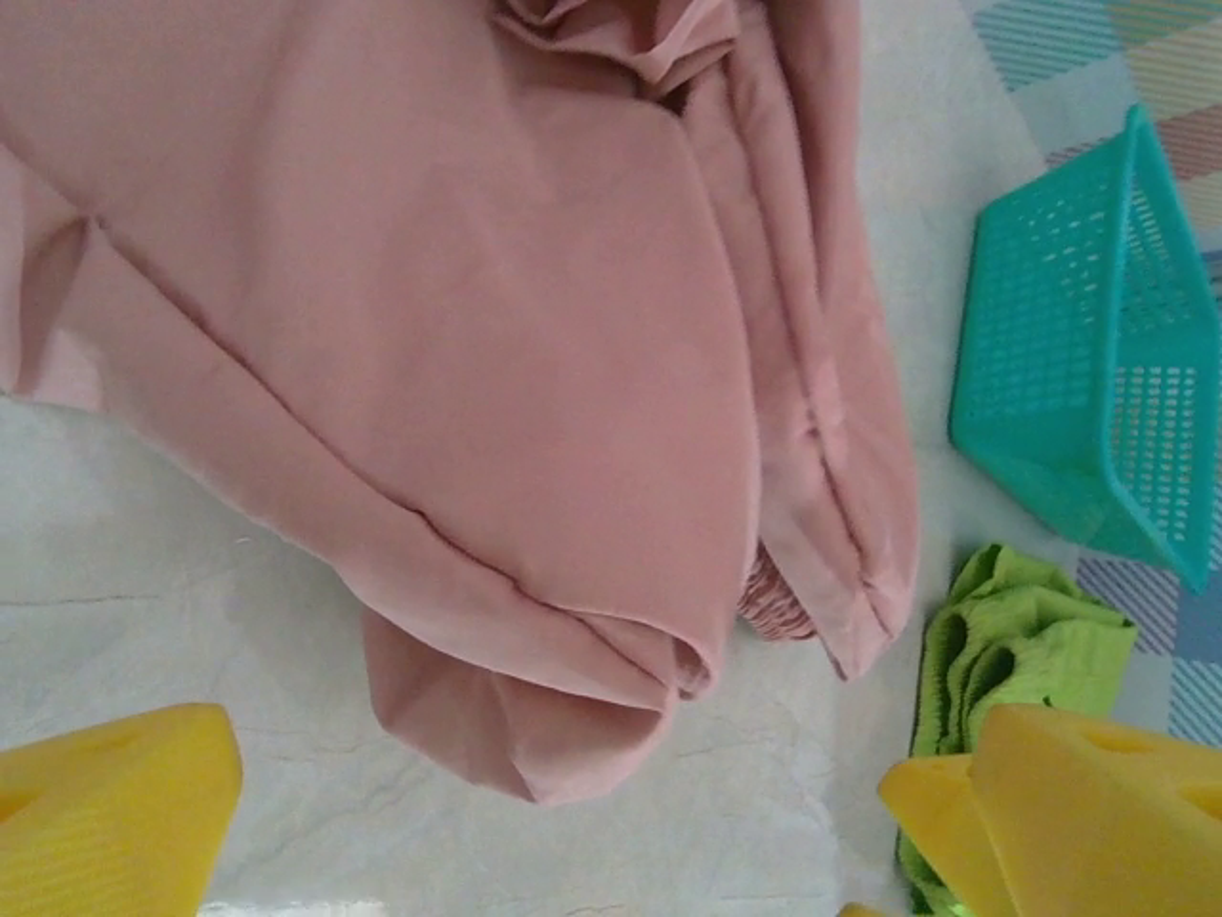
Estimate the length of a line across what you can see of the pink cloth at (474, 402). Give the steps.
True size ≈ 26.8 cm
Edges: (39, 402), (898, 402)
Size in the image = 898 − 39 = 859 px
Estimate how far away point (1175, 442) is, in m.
0.68
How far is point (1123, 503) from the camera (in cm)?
45.6
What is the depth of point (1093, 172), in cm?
48.0
